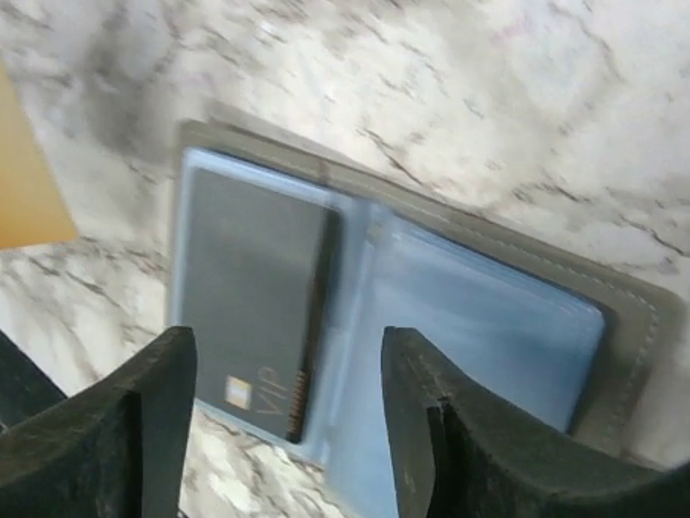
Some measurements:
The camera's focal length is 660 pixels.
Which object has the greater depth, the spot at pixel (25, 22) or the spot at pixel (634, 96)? It would be the spot at pixel (25, 22).
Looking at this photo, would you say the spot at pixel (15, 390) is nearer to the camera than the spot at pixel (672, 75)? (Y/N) N
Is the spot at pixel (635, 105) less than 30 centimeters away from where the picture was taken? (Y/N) Y
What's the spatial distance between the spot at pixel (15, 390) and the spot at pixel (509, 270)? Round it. Approximately 35 centimeters.
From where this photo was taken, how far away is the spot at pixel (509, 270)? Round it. The depth is 16 centimeters.
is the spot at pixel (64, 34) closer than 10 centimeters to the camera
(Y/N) N
